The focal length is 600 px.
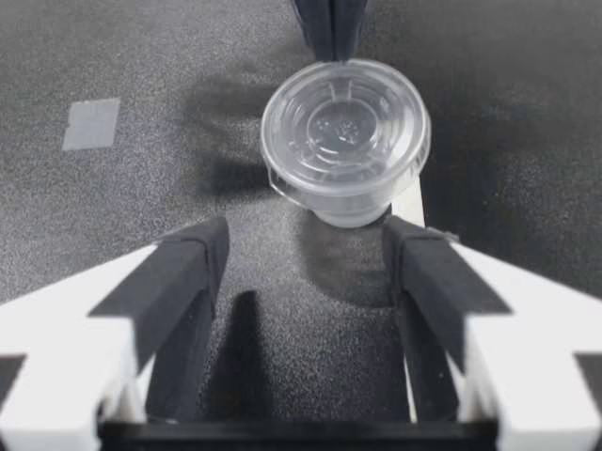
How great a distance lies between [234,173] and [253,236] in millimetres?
25

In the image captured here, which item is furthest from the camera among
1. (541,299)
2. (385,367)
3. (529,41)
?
(529,41)

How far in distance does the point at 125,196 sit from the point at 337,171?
8.1cm

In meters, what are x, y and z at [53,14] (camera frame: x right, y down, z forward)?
(-0.100, -0.090, 0.244)

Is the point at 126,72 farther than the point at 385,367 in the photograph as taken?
Yes

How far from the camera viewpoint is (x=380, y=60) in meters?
0.21

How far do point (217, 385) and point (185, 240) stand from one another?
6.9 cm

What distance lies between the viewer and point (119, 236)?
0.624 feet

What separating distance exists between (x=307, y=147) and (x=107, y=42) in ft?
0.39

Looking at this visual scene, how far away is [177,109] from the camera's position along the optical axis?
0.694 ft

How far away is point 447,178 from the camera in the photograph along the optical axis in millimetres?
185

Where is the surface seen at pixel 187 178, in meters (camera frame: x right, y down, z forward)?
(-0.036, -0.018, 0.197)

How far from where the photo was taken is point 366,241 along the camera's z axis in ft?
0.59

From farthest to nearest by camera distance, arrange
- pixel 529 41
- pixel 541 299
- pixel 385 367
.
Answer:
pixel 529 41, pixel 385 367, pixel 541 299

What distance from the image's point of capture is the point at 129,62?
0.739 feet

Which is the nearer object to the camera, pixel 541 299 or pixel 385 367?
pixel 541 299

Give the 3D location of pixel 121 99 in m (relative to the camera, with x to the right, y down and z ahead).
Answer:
(-0.064, -0.049, 0.217)

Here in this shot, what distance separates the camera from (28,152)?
0.692 ft

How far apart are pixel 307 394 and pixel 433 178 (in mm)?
76

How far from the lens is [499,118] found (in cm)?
19.3

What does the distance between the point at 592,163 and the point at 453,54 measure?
60mm

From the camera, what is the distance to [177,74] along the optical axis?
219mm

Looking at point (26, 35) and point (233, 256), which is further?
point (26, 35)
